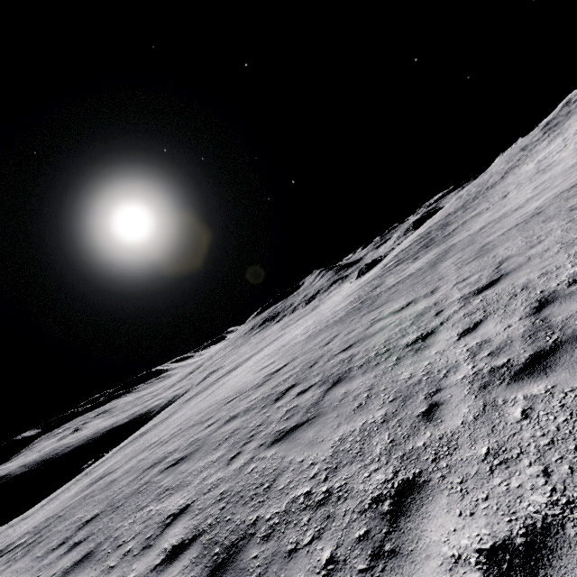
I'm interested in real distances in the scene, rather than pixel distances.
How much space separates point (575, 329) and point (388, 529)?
331cm

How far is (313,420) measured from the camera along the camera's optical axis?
18.1 feet

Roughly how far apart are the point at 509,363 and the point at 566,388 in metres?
0.89

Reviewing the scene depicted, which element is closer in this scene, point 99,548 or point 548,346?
point 548,346

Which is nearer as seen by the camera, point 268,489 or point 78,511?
point 268,489

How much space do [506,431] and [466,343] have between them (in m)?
2.38

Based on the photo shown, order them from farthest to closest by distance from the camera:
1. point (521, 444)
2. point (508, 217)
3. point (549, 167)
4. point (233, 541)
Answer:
point (549, 167) → point (508, 217) → point (233, 541) → point (521, 444)

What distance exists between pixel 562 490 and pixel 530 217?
12.6 m

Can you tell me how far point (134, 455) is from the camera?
1275cm

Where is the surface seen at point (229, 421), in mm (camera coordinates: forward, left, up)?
(8711, 1783, -4015)

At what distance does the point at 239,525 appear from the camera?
12.4 ft

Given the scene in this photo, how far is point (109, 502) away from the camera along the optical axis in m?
7.59

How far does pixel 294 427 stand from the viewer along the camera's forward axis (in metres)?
5.67

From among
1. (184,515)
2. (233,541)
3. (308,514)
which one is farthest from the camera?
(184,515)

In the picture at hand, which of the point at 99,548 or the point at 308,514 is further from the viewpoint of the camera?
the point at 99,548

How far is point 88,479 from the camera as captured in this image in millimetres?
34281

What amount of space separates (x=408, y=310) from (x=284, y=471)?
257 inches

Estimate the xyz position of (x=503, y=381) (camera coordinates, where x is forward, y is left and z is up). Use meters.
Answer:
(3.48, -2.60, -1.13)

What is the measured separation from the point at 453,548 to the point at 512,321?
12.5ft

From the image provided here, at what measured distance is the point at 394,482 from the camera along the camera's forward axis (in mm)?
3016

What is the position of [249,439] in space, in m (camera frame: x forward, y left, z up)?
(6.41, 0.87, -3.36)

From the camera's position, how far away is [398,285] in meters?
15.2

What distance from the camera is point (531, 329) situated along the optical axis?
13.7ft
